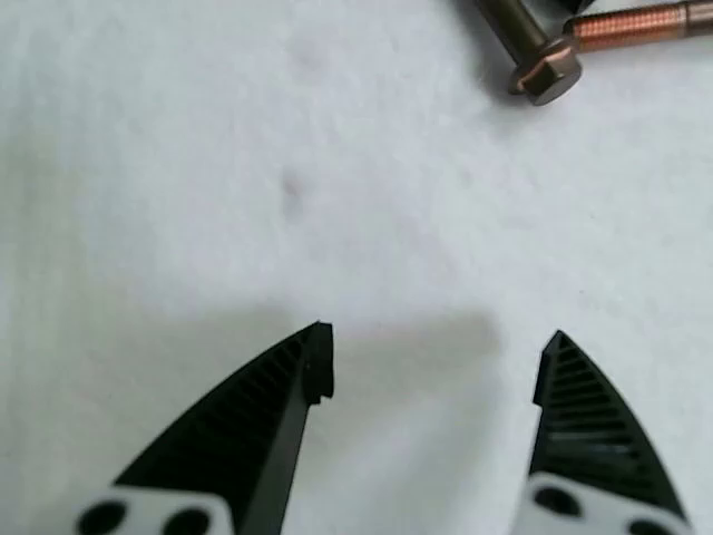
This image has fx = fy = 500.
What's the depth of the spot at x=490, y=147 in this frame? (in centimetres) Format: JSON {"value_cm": 15.6}
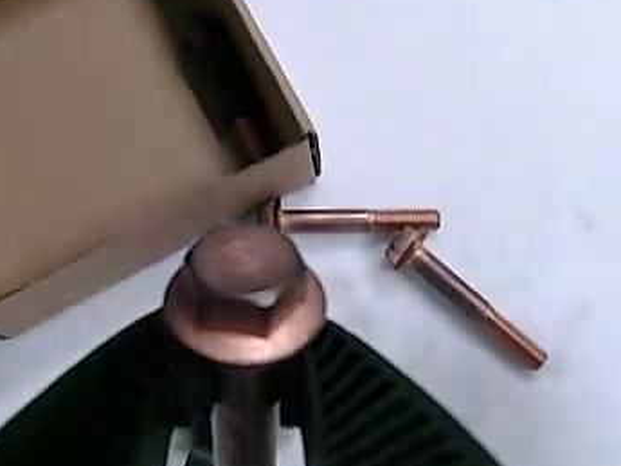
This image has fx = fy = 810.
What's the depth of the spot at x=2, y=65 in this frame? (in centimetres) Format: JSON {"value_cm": 37.3}
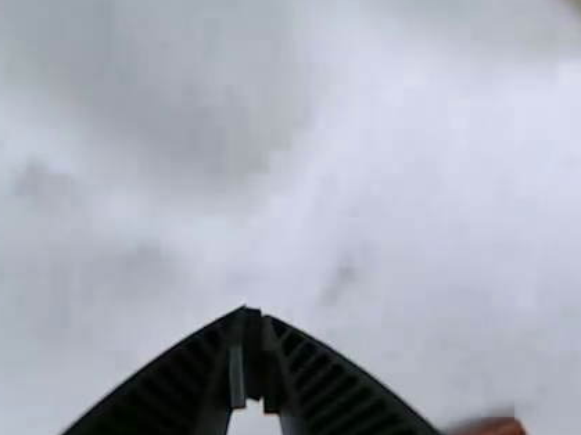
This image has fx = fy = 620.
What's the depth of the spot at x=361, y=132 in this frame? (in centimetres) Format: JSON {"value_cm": 14.2}
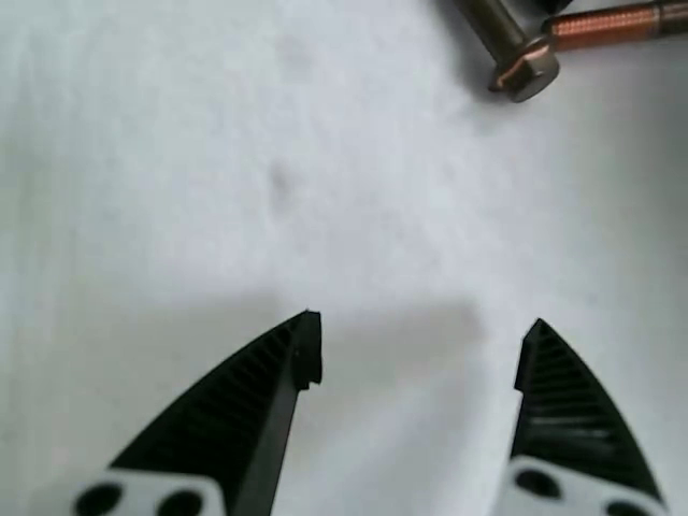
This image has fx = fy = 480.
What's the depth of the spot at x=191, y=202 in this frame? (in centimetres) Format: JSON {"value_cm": 16.0}
